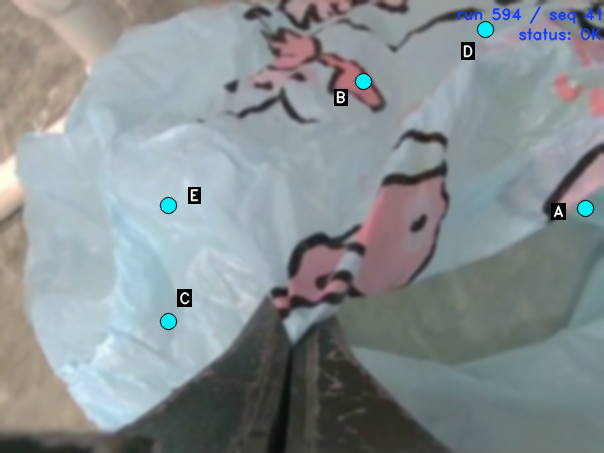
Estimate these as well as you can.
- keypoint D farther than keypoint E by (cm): 3
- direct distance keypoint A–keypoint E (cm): 24
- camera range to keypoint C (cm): 19
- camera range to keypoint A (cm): 36
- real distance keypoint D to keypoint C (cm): 12
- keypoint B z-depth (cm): 22
